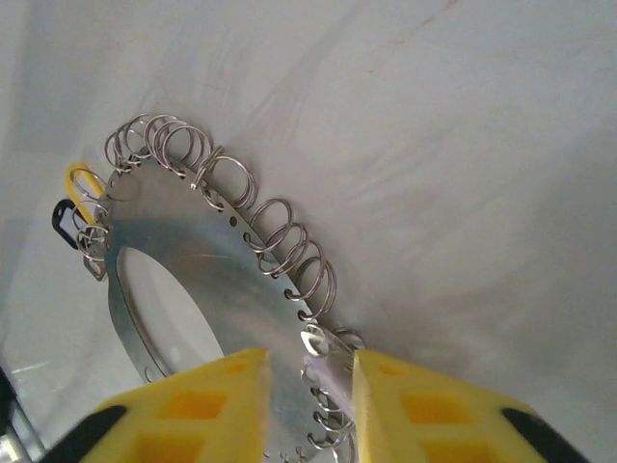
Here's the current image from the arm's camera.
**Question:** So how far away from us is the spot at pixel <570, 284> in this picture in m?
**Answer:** ~0.100 m

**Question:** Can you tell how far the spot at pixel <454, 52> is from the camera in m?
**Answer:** ~0.113 m

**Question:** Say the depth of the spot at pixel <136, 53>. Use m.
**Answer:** ~0.202 m

